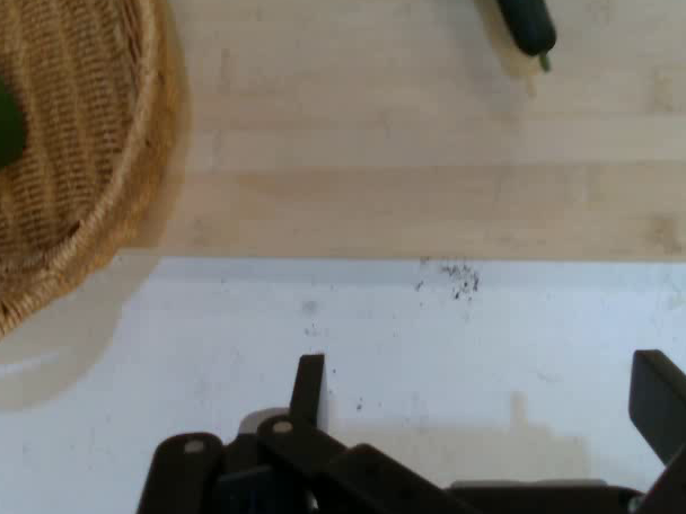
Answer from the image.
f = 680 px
which is nearer, the point at (660, 275) or the point at (203, 342)
[A] the point at (203, 342)
[B] the point at (660, 275)
B
What is the depth value of the point at (685, 180)?
[A] 0.339 m
[B] 0.191 m
[C] 0.107 m
A
The point at (685, 180) is how far from the point at (269, 143)?
[A] 1.164 m
[B] 0.221 m
[C] 0.669 m
[D] 0.384 m
B
Please determine how far apart the point at (660, 275) and the point at (203, 342) are.
[A] 0.245 m
[B] 0.145 m
[C] 0.415 m
[D] 0.086 m
A
Say the depth of the point at (296, 315).
[A] 0.180 m
[B] 0.380 m
B
The point at (269, 143): more than 1 m from the lens or not?
[A] No
[B] Yes
A
